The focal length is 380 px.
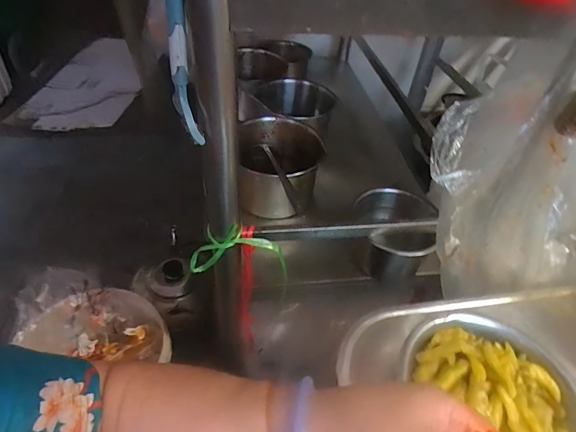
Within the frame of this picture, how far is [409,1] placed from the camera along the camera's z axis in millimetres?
288

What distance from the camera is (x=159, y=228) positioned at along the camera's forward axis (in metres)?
1.314

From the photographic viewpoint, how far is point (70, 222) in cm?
134.5

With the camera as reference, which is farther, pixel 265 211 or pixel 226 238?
pixel 265 211

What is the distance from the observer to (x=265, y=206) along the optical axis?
620mm

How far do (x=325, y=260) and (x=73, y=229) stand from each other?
3.603 ft

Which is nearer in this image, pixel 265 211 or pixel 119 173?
pixel 265 211

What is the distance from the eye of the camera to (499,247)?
0.453 meters

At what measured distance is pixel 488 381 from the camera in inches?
13.32

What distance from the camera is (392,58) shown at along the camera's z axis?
3.911 feet

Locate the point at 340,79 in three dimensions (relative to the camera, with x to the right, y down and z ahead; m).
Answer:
(0.168, -0.434, 1.197)

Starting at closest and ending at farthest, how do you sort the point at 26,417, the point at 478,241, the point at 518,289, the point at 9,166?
the point at 26,417 < the point at 478,241 < the point at 518,289 < the point at 9,166

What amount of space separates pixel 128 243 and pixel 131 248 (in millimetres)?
21

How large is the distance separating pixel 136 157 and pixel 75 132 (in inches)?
14.56

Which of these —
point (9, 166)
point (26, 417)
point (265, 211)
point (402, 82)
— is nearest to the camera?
point (26, 417)

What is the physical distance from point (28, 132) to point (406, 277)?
5.680 ft

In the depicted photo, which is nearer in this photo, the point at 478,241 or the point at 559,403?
the point at 559,403

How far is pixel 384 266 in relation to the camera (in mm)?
574

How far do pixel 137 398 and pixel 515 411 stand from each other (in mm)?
314

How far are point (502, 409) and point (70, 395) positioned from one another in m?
0.348

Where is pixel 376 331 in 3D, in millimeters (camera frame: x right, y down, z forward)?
(141, 183, 596)

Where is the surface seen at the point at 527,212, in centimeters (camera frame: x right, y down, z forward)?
(27.0, -0.4, 42.3)

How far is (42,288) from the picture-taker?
0.757m
